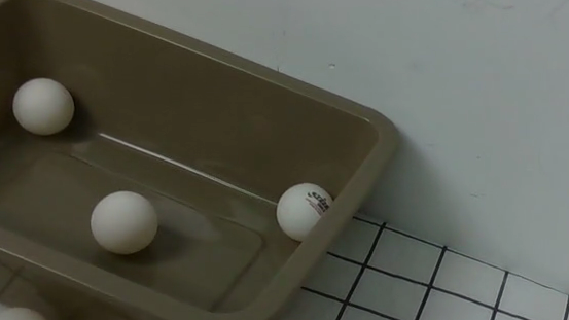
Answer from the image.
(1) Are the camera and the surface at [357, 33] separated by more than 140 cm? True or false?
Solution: false
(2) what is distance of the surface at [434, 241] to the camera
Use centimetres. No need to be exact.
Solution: 67 cm.
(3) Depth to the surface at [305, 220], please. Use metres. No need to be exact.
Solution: It's roughly 0.64 m from the lens.
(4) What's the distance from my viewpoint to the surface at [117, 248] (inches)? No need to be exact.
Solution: Looks like 25 in.
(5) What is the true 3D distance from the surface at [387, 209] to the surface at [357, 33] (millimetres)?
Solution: Close to 143 mm.
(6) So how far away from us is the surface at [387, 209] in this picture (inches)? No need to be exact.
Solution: About 27 in from the camera.
